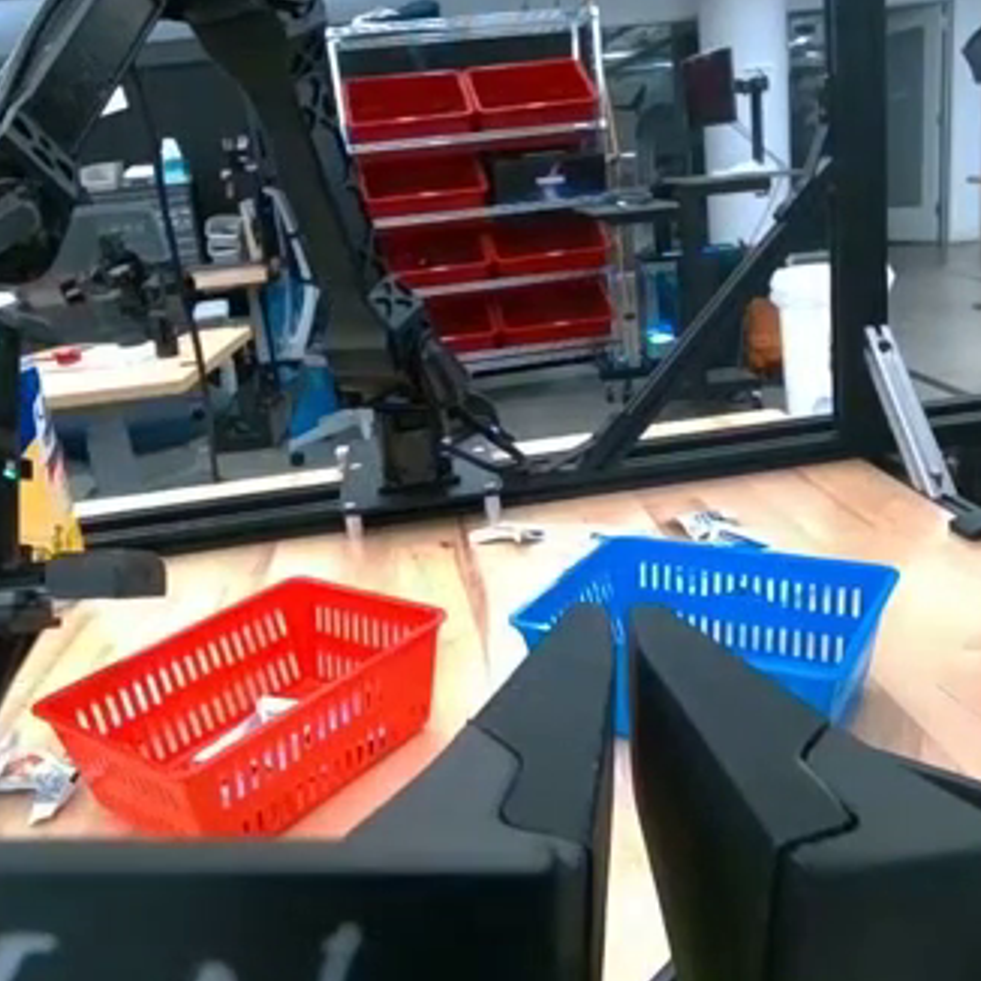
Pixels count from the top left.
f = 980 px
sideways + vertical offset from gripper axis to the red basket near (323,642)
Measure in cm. Left: 12.2 cm; down: 19.7 cm.
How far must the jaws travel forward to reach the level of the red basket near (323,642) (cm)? 35.5 cm.
